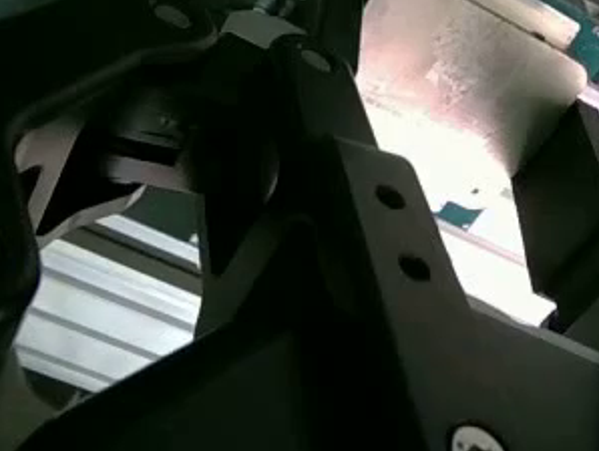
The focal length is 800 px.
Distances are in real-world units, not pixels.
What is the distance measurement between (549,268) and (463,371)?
7.0 cm

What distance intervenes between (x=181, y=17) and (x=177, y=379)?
0.188 feet

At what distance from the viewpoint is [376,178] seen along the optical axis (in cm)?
9.1

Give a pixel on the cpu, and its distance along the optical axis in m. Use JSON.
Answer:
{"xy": [449, 59], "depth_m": 0.140}

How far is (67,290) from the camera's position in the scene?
546 mm

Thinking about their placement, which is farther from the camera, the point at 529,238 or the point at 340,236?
the point at 529,238

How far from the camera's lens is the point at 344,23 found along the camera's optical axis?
0.132m

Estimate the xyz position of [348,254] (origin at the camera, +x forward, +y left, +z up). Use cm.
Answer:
(8.2, -0.5, -0.3)

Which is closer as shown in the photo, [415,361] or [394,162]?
[415,361]

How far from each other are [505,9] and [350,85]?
41mm

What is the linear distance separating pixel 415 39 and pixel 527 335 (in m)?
0.066

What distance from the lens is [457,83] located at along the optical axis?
0.143 meters

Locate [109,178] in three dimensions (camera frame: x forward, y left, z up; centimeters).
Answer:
(10.9, 2.5, 0.7)

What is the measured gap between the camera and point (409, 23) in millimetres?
136

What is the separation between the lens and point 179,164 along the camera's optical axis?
112 millimetres

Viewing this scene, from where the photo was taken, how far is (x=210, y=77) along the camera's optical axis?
0.365 feet

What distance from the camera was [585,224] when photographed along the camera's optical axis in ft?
0.427

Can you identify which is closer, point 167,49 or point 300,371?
point 300,371
